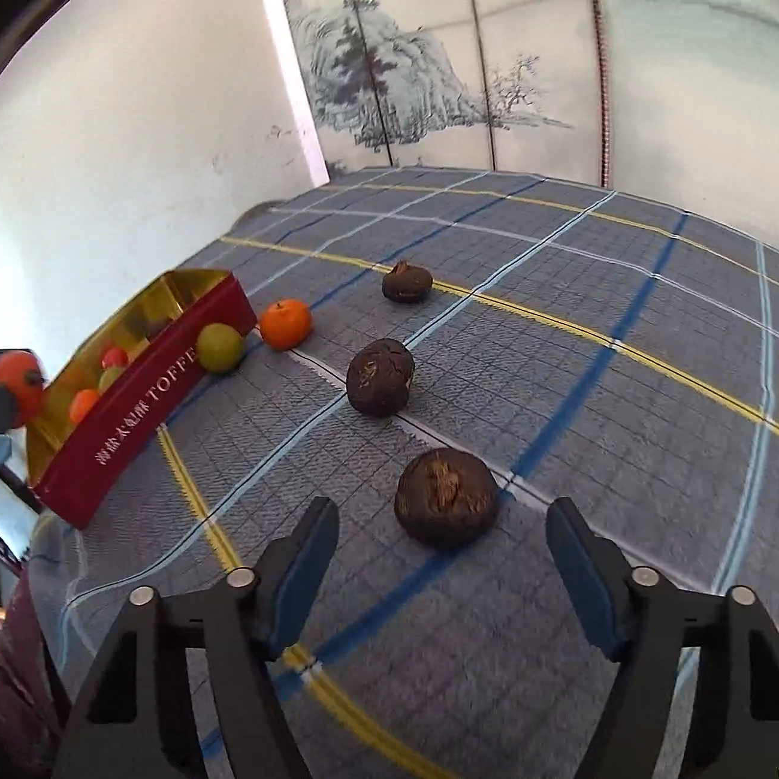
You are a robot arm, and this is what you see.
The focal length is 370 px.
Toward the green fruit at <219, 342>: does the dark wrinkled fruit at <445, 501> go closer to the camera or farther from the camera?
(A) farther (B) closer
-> (A)
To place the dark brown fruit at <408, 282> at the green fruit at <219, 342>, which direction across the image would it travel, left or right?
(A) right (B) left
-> (B)
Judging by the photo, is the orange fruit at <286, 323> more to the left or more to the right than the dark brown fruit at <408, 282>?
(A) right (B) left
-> (B)
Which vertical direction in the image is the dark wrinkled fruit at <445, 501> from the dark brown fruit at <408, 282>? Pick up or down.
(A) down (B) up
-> (A)
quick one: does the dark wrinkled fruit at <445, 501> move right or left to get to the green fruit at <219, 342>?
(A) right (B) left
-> (B)
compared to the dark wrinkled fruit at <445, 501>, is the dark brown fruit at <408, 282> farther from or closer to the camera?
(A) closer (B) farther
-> (B)
